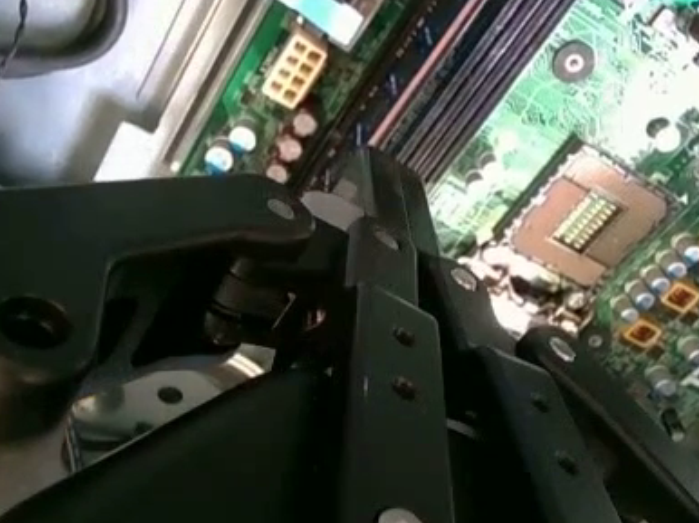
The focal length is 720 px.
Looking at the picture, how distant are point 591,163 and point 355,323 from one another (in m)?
0.15

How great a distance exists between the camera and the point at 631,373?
10.47 inches

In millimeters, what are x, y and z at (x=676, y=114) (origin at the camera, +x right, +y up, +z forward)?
(96, 43, 207)

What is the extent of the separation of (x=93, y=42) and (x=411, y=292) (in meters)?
0.14

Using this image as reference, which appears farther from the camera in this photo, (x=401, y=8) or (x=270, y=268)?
(x=401, y=8)

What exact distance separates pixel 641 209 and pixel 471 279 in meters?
0.12

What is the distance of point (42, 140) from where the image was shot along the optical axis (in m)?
0.23

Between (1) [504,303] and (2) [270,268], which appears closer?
(2) [270,268]

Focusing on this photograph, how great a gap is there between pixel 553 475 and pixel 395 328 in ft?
0.09

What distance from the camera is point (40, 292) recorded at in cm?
7.3

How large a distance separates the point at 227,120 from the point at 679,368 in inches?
7.34

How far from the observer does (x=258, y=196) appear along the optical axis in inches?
4.37

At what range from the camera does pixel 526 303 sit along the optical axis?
23.9 centimetres

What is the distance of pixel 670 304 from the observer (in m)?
0.24

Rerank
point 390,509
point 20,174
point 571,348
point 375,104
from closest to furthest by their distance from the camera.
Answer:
point 390,509 < point 571,348 < point 375,104 < point 20,174

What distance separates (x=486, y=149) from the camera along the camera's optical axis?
0.699 feet

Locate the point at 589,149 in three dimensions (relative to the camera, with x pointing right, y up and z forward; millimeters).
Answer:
(71, 33, 208)

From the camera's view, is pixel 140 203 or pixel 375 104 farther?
pixel 375 104

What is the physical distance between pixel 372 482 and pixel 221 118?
0.514 feet

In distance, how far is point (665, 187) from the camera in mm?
221

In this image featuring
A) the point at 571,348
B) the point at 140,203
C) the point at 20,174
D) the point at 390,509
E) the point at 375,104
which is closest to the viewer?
the point at 390,509

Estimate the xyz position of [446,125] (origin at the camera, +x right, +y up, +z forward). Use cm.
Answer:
(2.8, 3.9, 20.2)

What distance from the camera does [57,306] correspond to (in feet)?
0.24
